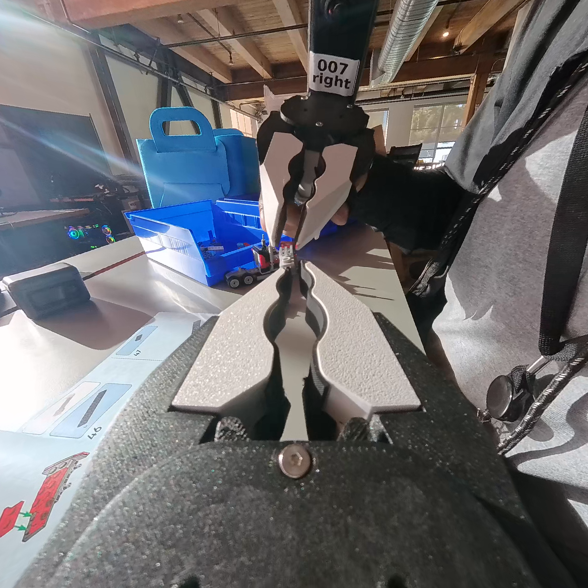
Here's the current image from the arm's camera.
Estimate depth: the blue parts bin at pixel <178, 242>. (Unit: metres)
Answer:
0.418 m
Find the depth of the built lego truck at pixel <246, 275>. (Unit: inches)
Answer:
16.4 in
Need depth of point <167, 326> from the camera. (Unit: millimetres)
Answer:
321 mm
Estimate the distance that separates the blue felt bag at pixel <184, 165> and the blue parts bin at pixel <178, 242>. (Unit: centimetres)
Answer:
44.0 cm
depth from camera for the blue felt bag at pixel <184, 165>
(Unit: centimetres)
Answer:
72.5 cm
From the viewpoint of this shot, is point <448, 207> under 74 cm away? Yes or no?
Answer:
yes
